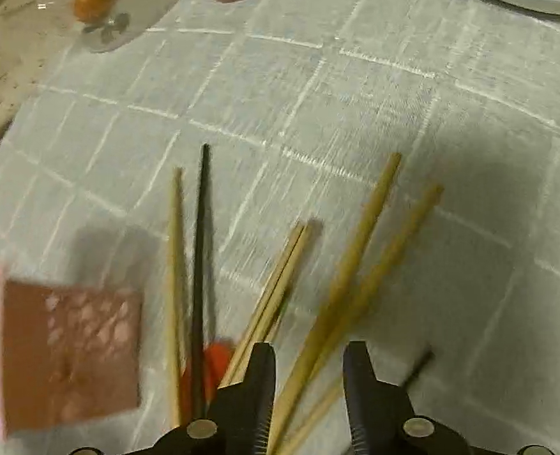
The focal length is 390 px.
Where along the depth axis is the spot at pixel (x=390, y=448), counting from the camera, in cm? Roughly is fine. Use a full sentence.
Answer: Along the camera's viewing axis, the spot at pixel (x=390, y=448) is 7 centimeters out.
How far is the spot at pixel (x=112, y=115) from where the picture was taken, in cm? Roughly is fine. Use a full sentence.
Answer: From the viewpoint of this photo, the spot at pixel (x=112, y=115) is 28 centimeters away.
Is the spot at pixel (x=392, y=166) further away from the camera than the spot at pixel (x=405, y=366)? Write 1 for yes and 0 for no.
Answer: 1
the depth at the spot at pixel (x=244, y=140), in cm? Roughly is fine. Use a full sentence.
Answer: The spot at pixel (x=244, y=140) lies at roughly 22 centimeters from the camera.
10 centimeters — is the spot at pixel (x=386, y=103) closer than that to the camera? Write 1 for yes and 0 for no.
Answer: 0
